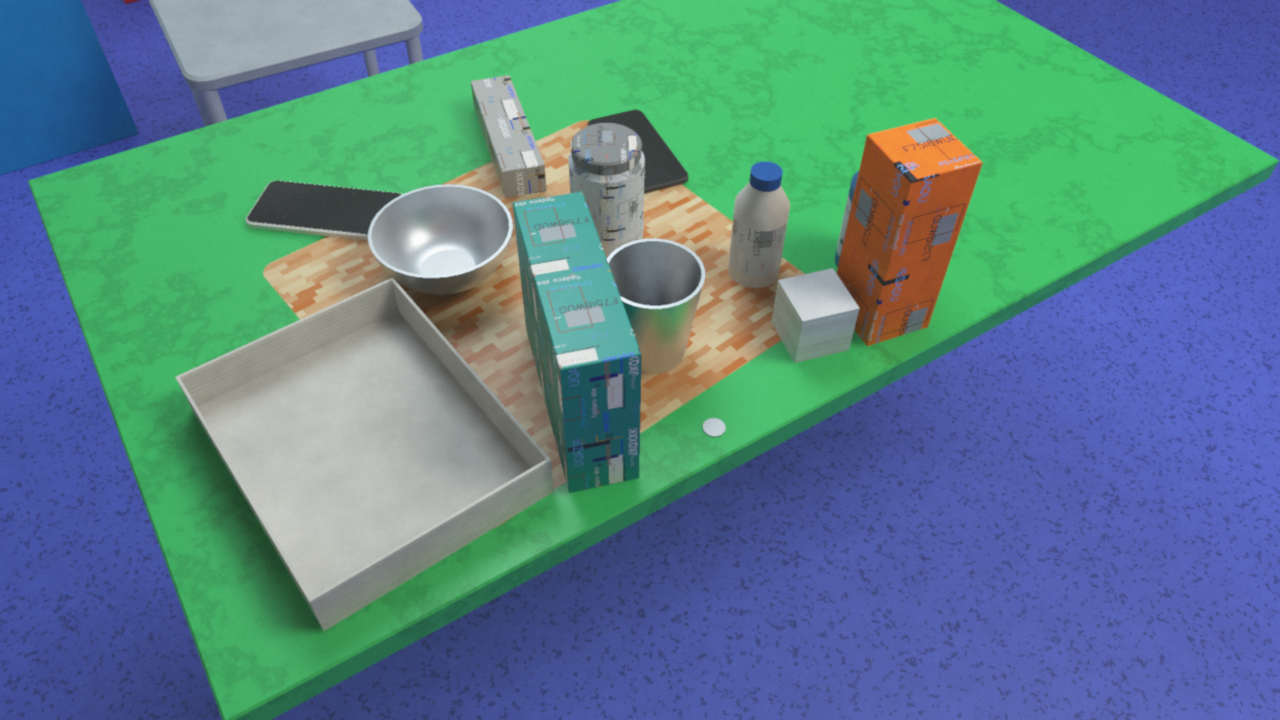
(1) What's the range from the camera to the bowl at x=441, y=238? Report lengths in centimetres.
Solution: 101.7cm
(2) From the spot at x=493, y=123, how far is the box at x=508, y=137? Report lengths in centimetres.
Solution: 3.3cm
(3) The tray at x=365, y=446 or the spot at x=489, y=97, which one's closer?
Solution: the tray at x=365, y=446
(4) Who's closer to the camera, the cup at x=658, y=285 or the box at x=508, y=137?
Solution: the cup
(5) How far from the camera would you say the spot at x=1069, y=105 is? Report lengths in centimetres.
Solution: 121.3cm
(6) Depth estimate for the spot at x=493, y=123, please. Report lengths in centimetres.
Solution: 110.8cm
(7) What distance is the spot at x=1098, y=370 from the camera at? Report lengths in centimetres.
Solution: 187.5cm
